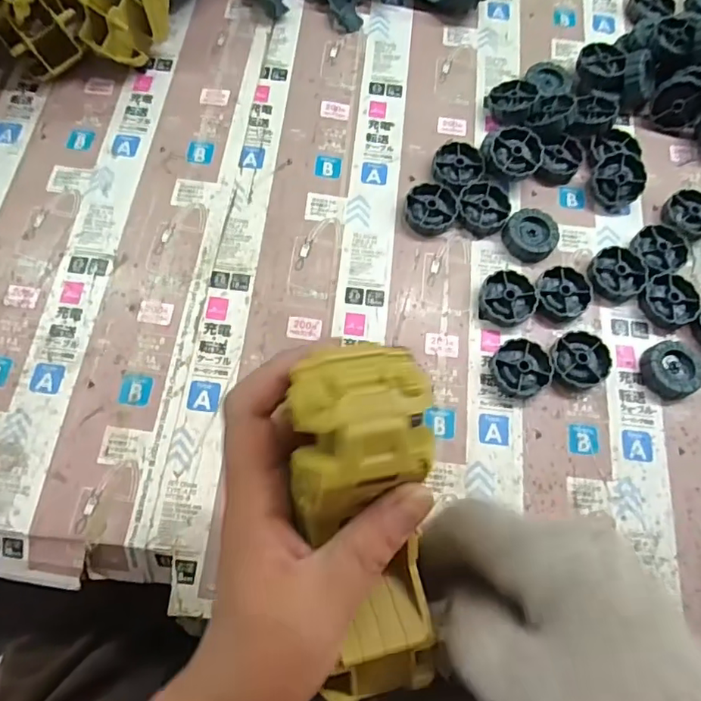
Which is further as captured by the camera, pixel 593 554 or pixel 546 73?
pixel 546 73

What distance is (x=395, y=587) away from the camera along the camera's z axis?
0.249 meters

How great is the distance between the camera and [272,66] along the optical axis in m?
0.450

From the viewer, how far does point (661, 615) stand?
212 mm

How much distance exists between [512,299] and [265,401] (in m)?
0.225

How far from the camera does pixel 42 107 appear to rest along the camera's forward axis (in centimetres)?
44.0

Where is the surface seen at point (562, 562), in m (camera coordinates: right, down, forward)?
(0.082, 0.082, 0.210)

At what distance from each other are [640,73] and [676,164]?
0.077 metres

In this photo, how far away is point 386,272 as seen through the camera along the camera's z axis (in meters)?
0.394

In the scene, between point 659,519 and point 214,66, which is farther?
point 214,66

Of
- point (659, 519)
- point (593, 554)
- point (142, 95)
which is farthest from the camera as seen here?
point (142, 95)

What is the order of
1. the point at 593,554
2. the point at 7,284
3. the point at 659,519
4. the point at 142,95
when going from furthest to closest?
the point at 142,95 → the point at 7,284 → the point at 659,519 → the point at 593,554

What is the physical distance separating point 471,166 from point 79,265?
299 millimetres

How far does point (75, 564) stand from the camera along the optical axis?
0.328m

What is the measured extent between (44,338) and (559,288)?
0.359m

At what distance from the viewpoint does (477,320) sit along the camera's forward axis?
0.386m

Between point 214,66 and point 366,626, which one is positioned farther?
point 214,66

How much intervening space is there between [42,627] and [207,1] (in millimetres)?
518

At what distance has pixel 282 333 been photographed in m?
0.373

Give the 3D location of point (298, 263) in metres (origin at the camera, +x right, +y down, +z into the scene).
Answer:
(-0.037, -0.063, 0.392)

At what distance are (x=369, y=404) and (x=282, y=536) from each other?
67mm

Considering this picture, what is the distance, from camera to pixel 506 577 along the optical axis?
0.222m

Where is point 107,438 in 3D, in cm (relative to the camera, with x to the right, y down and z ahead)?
(-15.4, 5.6, 34.5)
